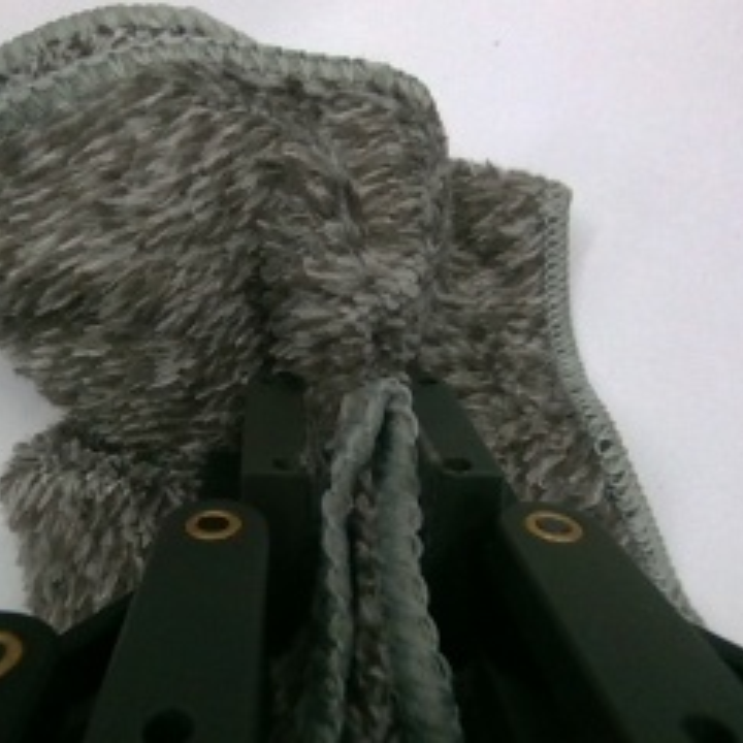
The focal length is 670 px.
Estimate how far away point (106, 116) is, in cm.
9.0
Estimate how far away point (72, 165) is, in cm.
9.0
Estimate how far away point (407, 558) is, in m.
0.08
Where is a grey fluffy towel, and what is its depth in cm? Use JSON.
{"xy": [168, 199], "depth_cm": 9.1}
